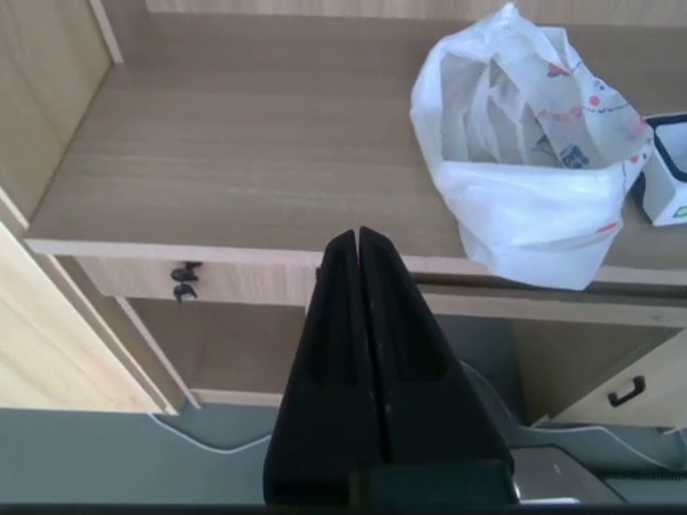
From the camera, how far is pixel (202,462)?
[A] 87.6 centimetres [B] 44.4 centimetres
[A] 87.6 centimetres
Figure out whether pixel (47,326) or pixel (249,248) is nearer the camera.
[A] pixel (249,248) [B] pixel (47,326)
[A] pixel (249,248)
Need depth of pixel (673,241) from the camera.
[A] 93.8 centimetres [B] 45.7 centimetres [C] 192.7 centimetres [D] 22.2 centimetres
[B] 45.7 centimetres
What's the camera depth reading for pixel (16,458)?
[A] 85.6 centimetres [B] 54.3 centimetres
[A] 85.6 centimetres
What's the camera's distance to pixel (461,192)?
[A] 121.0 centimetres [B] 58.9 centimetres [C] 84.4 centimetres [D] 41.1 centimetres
[D] 41.1 centimetres
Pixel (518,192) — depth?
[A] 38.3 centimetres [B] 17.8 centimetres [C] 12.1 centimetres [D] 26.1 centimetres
[A] 38.3 centimetres
